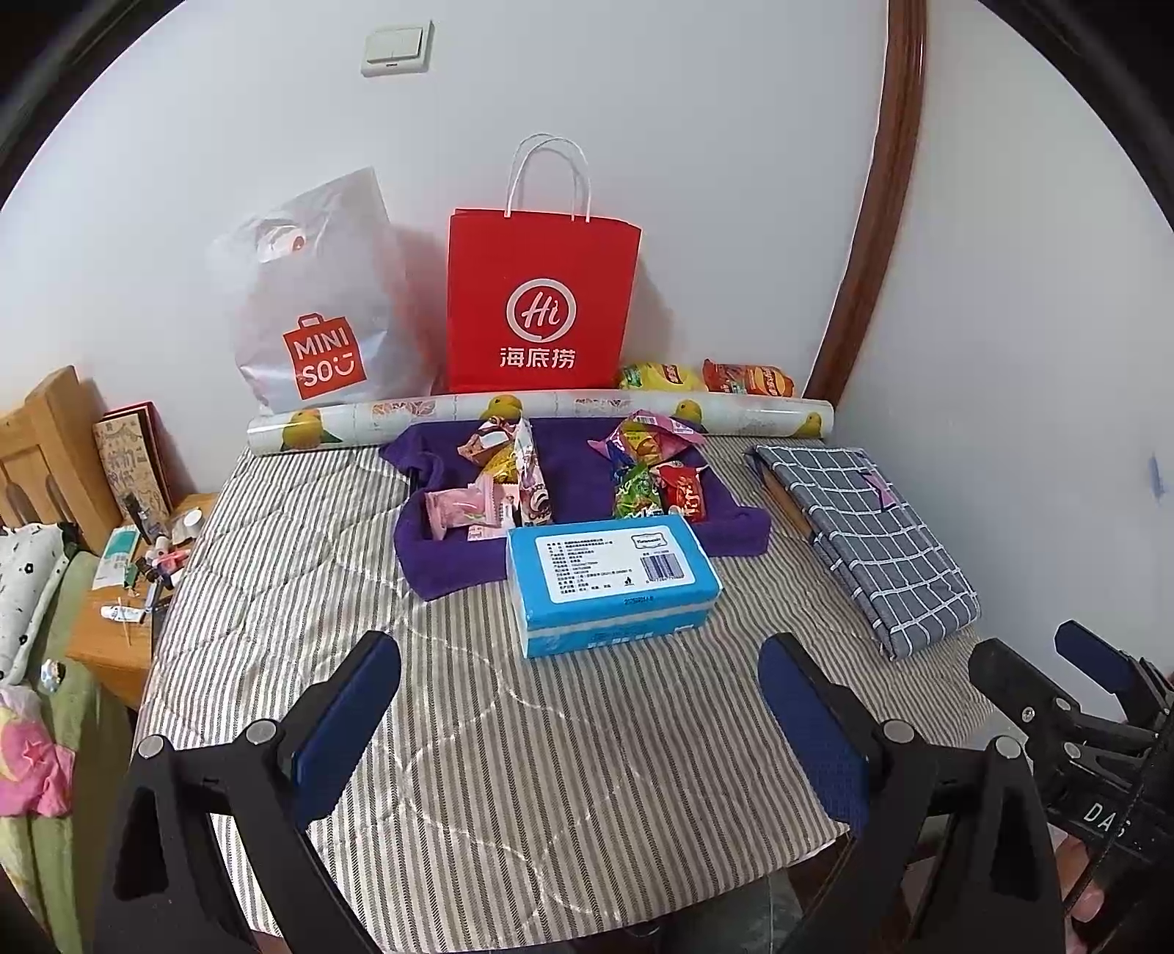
Q1. Compared with panning left, does panning the camera right carry more or less chance of the white plastic bag near (315,308) blocking the middle of the view?
A1. less

Q2. Would you need to add to the white plastic bag near (315,308)'s x-coordinate to reach the centre's x?
A2. yes

